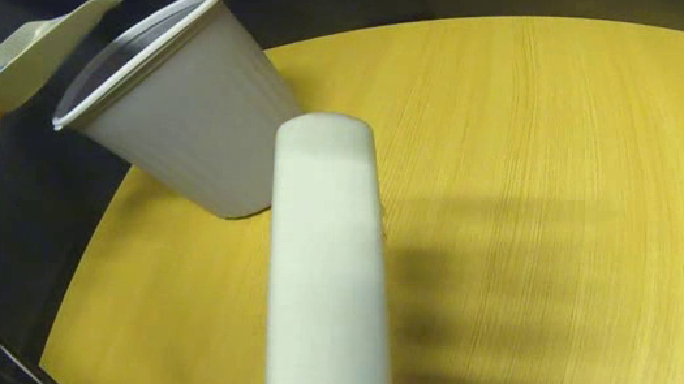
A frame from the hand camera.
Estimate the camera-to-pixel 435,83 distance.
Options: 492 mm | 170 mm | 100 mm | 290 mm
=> 492 mm
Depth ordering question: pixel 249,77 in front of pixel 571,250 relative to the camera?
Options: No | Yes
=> No
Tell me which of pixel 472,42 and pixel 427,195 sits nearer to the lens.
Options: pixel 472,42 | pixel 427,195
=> pixel 427,195
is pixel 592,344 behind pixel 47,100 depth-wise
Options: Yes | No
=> No
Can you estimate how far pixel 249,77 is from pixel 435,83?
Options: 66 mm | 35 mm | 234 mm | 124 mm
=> 234 mm
